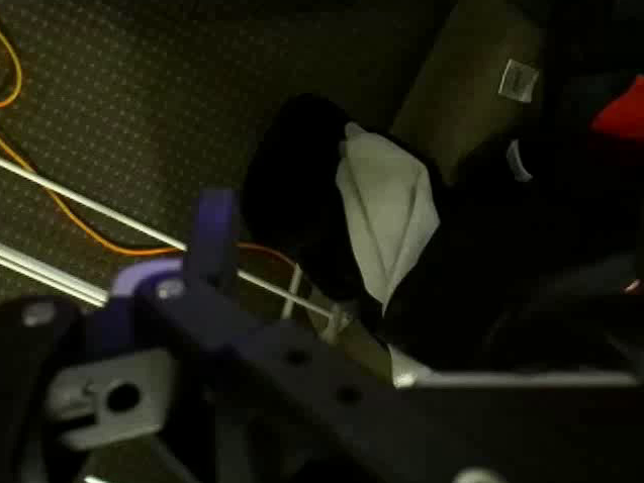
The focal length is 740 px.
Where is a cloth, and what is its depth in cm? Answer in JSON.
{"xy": [383, 180], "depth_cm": 83.8}
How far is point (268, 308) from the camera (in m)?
1.370
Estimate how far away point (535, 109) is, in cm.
91.9
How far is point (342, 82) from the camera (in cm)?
136.3
